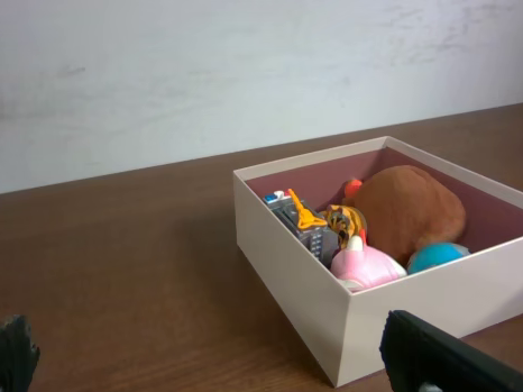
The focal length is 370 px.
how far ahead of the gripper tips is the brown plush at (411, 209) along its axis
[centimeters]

21 centimeters.

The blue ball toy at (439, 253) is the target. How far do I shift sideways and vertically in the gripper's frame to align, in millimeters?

The alignment correction needed for the blue ball toy at (439, 253) in the gripper frame is 182 millimeters to the right and 91 millimeters down.

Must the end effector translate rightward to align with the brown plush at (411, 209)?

yes

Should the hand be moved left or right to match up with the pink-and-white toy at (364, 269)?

Right for the pink-and-white toy at (364, 269).

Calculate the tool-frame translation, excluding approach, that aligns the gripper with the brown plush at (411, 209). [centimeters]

Aligning the claw with the brown plush at (411, 209) in the tool frame takes 18 centimeters to the right and 7 centimeters down.

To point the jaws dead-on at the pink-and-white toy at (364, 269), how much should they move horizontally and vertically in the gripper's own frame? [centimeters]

It's 12 centimeters to the right and 10 centimeters down in the gripper's frame.

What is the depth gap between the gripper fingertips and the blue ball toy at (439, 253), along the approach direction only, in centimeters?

17 centimeters in the pointing direction.

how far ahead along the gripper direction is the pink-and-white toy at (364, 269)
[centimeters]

About 17 centimeters.

